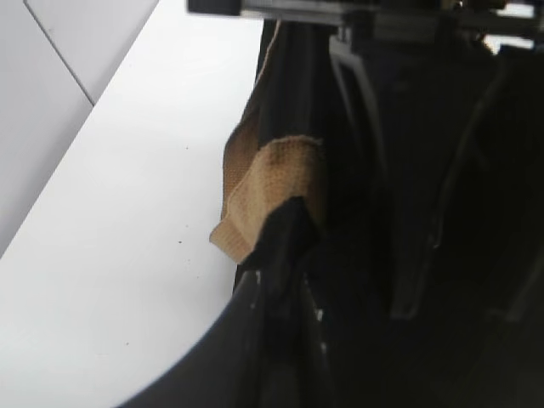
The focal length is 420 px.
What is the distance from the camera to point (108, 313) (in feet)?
1.245

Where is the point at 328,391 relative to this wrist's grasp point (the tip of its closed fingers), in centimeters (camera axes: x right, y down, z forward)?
(0.6, -0.4, -5.5)

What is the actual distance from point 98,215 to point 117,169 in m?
0.058

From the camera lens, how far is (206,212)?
16.62 inches

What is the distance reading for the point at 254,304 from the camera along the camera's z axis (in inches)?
3.73

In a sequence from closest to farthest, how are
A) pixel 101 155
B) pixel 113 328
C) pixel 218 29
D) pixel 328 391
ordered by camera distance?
1. pixel 328 391
2. pixel 113 328
3. pixel 101 155
4. pixel 218 29

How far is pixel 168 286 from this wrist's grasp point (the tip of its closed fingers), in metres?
0.287

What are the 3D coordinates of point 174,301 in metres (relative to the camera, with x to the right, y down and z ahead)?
(-0.087, 0.100, 0.376)

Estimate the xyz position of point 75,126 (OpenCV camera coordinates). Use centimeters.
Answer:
(-23.9, -7.8, 51.2)

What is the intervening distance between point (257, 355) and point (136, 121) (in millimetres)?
466

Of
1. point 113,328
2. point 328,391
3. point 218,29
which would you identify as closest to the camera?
point 328,391

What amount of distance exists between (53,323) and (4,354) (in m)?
0.047

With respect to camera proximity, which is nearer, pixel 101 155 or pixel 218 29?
pixel 101 155

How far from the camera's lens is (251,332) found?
3.32 inches

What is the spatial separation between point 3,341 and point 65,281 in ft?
0.230

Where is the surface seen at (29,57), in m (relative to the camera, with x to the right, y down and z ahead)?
(-0.253, -0.139, 0.440)

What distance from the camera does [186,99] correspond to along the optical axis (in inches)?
20.14

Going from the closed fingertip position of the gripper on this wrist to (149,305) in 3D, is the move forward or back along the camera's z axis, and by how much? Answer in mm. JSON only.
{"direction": "forward", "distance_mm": 258}

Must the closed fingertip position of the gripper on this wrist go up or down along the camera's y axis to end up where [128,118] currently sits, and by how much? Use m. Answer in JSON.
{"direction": "up", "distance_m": 0.122}

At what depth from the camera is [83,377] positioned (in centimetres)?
35.2

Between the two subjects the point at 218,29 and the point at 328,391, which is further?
the point at 218,29

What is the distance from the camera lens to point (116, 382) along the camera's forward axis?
34.6 centimetres

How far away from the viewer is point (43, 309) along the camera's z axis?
0.392 m

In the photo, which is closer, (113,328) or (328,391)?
(328,391)

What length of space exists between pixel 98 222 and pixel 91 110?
0.171m

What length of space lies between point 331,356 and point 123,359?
0.331 metres

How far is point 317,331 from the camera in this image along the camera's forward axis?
0.277 ft
